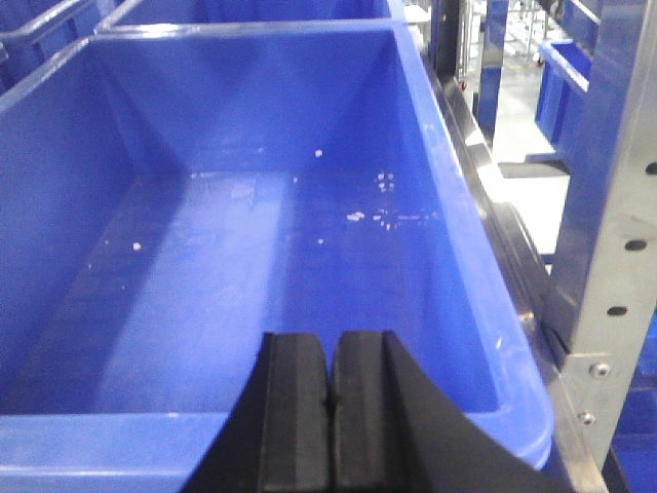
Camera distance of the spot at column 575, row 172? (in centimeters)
32.9 centimeters

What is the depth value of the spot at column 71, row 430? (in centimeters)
17.8 centimeters

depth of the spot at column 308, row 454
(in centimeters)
7.7 centimeters

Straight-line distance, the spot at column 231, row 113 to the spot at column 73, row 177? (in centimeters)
17.9 centimeters

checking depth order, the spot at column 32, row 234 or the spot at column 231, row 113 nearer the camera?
the spot at column 32, row 234

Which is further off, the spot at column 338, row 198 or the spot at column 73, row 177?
the spot at column 338, row 198

